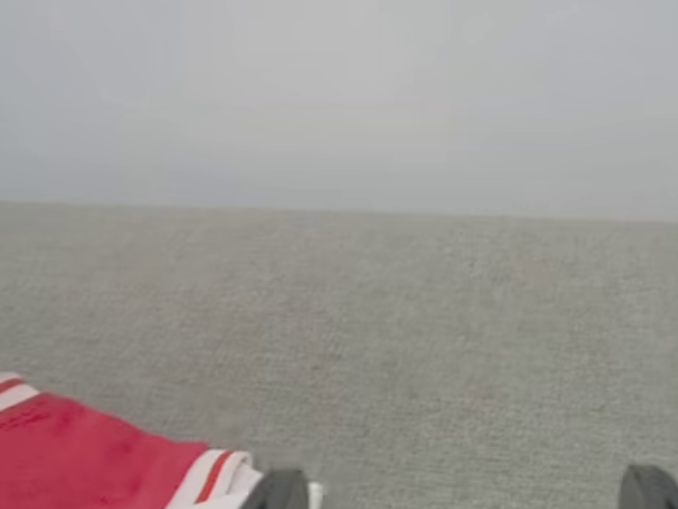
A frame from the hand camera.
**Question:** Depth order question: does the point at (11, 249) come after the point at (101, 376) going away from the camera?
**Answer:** yes

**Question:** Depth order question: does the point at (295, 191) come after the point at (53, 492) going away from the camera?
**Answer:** yes

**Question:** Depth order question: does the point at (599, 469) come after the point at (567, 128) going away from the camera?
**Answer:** no

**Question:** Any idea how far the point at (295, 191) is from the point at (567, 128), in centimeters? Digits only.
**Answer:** 19.3

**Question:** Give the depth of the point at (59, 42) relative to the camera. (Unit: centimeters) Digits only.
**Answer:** 53.4

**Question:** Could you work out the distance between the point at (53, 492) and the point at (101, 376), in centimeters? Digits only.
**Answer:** 6.6

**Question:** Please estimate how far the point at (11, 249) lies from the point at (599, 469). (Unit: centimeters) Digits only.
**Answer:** 30.5

